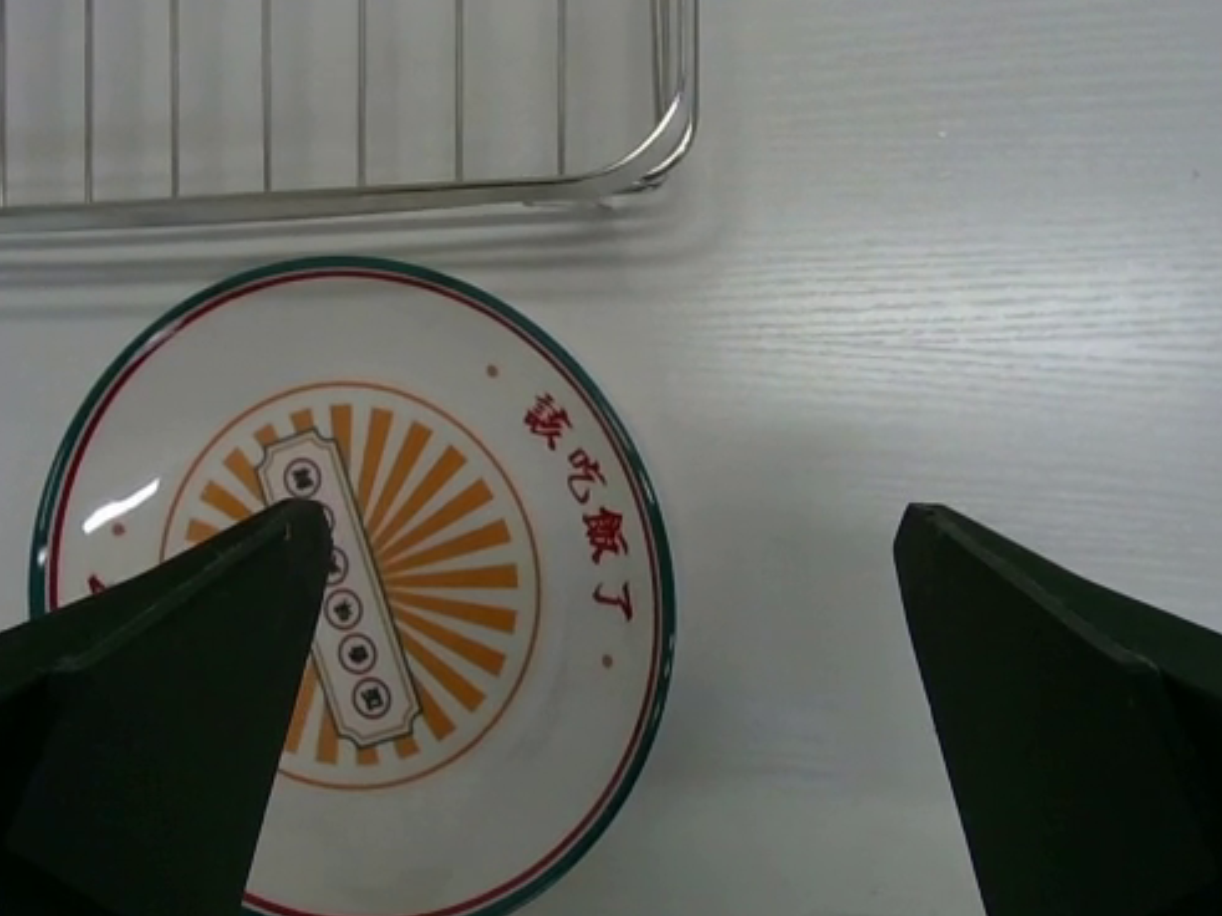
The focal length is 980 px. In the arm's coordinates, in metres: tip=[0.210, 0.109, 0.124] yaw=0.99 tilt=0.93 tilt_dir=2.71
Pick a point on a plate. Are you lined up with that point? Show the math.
Plate: at (479, 708)
Spot straight below the gripper: (706, 486)
Offset right in the picture ≈ -0.067 m
Offset up in the picture ≈ -0.066 m
Picture right, in the arm's axes = (cos(yaw), sin(yaw)) = (cos(0.99), sin(0.99)) = (0.549, 0.836)
Picture up, in the arm's axes = (-sin(yaw), cos(yaw)) = (-0.836, 0.549)
Move = offset right × picture right + offset up × picture up = -0.067 × (0.549, 0.836) + (-0.066) × (-0.836, 0.549) = (0.018, -0.092) m
Target = tip + move = (0.210, 0.109) + (0.018, -0.092) = (0.228, 0.017) m
Length of the move = √(0.018² + (-0.092)²) = 0.094 m
Lined up (within 0.02 m)? 0.094 ≥ 0.02, so no
